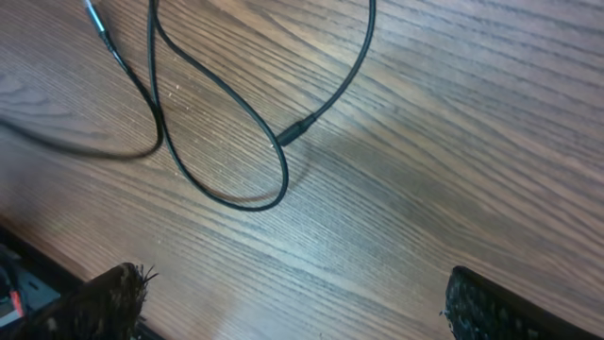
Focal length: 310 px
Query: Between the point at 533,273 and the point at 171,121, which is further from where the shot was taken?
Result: The point at 171,121.
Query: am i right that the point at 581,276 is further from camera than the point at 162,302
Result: No.
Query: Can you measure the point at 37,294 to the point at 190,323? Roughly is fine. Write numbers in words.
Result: Twenty centimetres.
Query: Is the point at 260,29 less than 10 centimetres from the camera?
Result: No.
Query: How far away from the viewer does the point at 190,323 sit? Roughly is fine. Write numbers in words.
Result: Thirty-four centimetres.
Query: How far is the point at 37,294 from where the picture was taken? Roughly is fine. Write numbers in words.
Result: Thirty-seven centimetres.
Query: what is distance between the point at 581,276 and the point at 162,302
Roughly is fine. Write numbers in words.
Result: Thirty-eight centimetres.
